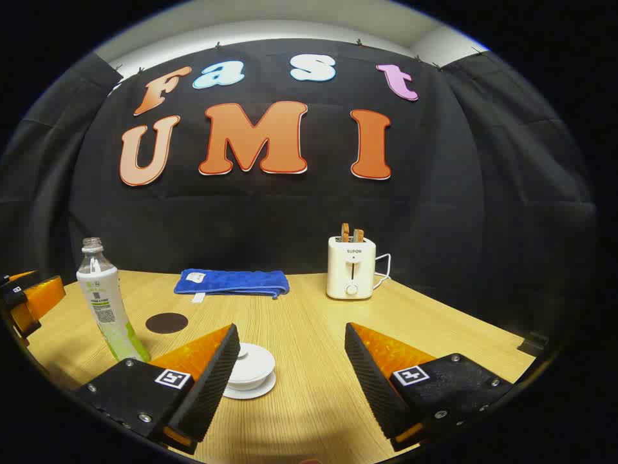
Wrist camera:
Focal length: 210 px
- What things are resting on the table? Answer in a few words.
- Bottle, dark round coaster, blue towel, white lidded dish, toaster
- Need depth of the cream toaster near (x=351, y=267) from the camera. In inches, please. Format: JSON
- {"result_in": 19.3}
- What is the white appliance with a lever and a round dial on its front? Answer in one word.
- Toaster
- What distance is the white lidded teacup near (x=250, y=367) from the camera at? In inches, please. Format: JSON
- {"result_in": 6.3}
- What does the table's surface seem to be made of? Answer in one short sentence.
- It seems to be made of light-coloured wood or a wood-look laminate.
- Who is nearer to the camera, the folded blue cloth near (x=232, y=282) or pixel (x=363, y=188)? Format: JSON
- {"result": "folded blue cloth near (x=232, y=282)"}
